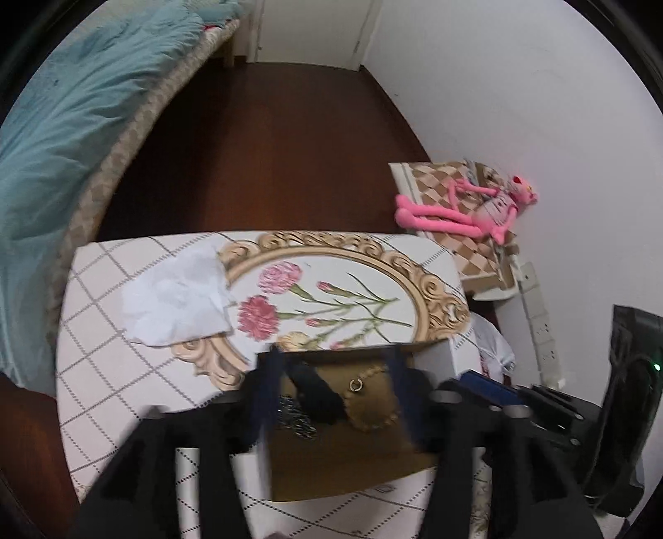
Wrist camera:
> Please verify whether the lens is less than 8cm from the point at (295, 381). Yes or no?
no
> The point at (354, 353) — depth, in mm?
208
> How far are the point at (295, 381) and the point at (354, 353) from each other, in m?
0.055
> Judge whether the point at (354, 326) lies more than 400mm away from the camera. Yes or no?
no
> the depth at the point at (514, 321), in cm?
69.9
